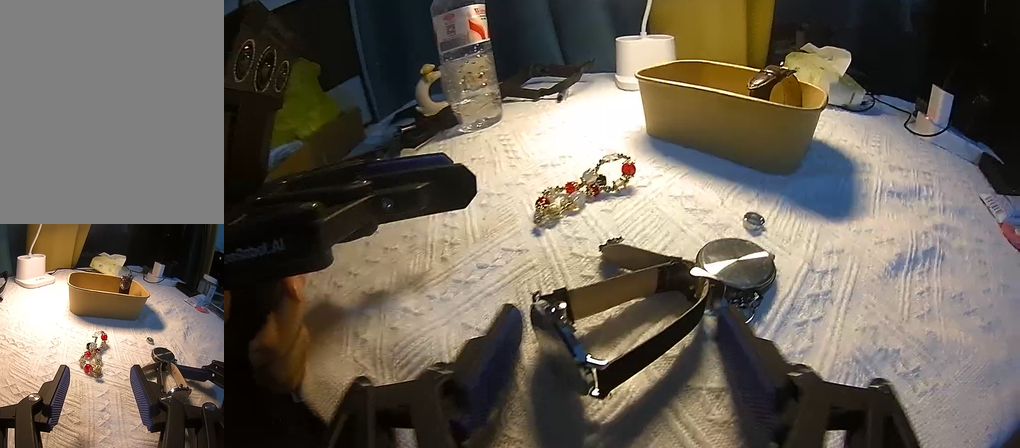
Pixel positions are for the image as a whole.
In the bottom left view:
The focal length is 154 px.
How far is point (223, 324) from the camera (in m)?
0.40
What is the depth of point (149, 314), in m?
0.34
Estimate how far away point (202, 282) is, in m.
0.53
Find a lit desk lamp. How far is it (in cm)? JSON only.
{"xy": [36, 274], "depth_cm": 39.0}
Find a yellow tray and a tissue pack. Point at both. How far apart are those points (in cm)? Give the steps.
Yellow tray: at (102, 300), depth ≈ 26.7 cm
Tissue pack: at (108, 264), depth ≈ 49.4 cm
Gap across the image ≈ 16.8 cm
Depth gap = 49.4 - 26.7 = 22.7 cm
Distance = √(gap across the image² + depth gap²) = √(16.8² + 22.7²) = 28.2 cm
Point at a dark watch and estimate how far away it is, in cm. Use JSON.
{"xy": [124, 285], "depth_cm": 29.6}
